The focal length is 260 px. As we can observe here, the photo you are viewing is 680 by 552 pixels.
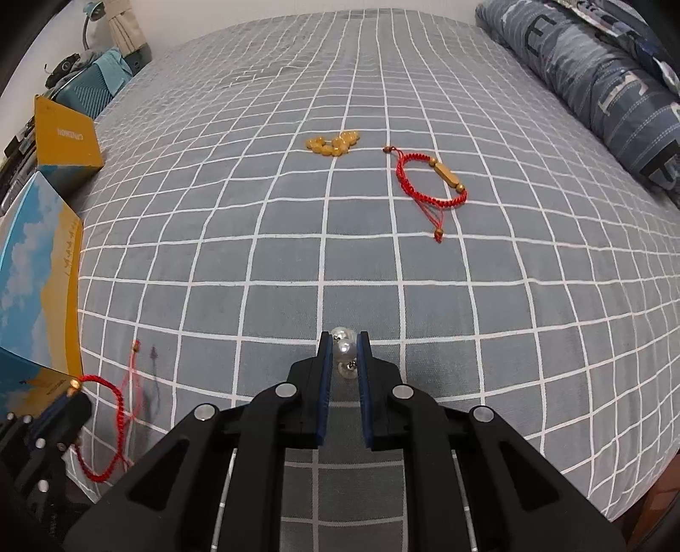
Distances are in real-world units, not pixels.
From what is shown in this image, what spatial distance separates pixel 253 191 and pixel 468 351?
8.10 inches

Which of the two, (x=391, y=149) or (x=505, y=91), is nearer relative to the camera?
(x=391, y=149)

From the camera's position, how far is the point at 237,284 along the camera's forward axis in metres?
0.165

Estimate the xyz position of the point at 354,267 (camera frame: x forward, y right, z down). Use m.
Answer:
(0.167, 0.005, -0.006)

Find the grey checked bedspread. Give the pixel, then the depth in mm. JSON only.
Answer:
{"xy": [255, 255], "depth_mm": 175}

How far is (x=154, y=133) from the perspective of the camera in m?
0.308

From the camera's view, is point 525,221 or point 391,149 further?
point 391,149

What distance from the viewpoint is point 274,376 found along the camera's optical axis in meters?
0.138

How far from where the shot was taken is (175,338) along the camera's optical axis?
150mm

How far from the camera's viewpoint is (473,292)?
15.8cm

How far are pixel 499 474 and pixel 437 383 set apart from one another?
0.097 m

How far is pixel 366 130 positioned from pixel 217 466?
0.954 ft

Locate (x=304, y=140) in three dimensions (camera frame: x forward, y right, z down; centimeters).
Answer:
(24.3, -4.3, -14.1)

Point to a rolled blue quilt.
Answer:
(595, 77)

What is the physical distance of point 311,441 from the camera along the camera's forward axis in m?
0.063

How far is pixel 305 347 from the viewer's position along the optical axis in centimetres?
14.6

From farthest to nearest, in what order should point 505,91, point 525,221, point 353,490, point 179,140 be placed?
point 505,91 > point 179,140 > point 525,221 > point 353,490

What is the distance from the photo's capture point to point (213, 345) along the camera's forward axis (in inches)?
5.79

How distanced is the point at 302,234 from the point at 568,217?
25.2 cm
